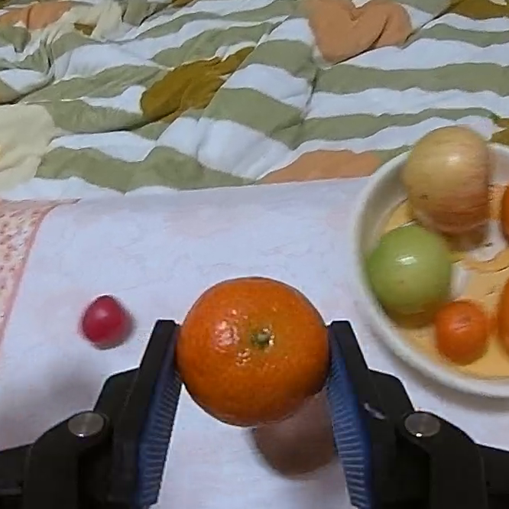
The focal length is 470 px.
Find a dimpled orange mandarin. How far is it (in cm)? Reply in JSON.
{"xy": [254, 359], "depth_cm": 9.6}
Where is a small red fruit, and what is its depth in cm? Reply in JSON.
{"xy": [103, 321], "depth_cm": 29.3}
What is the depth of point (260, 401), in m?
0.10
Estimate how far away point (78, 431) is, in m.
0.07
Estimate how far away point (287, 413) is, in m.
0.10
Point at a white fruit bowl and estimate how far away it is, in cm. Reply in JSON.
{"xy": [496, 387], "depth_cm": 22.0}
